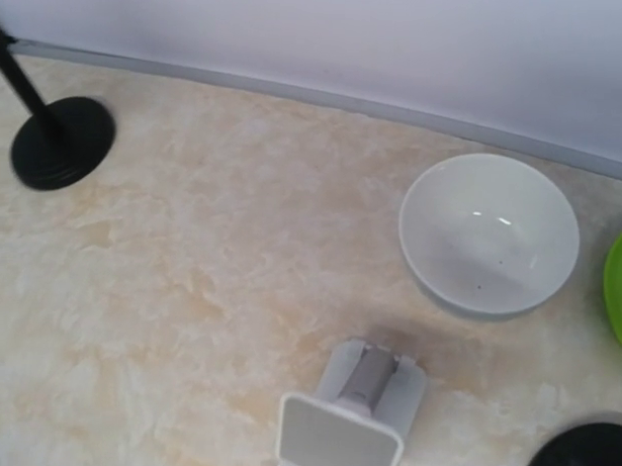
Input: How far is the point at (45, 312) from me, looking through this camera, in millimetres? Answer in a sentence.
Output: The point at (45, 312) has a depth from the camera of 391 millimetres.
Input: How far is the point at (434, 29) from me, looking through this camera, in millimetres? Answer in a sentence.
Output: The point at (434, 29) has a depth from the camera of 399 millimetres.
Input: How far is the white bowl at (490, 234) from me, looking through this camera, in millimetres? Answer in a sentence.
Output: The white bowl at (490, 234) has a depth from the camera of 367 millimetres.
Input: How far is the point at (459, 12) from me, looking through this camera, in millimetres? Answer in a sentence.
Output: The point at (459, 12) has a depth from the camera of 376 millimetres.
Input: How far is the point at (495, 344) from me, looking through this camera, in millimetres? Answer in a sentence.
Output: The point at (495, 344) has a depth from the camera of 345 millimetres.
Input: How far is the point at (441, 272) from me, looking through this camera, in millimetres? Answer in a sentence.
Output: The point at (441, 272) has a depth from the camera of 360 millimetres.
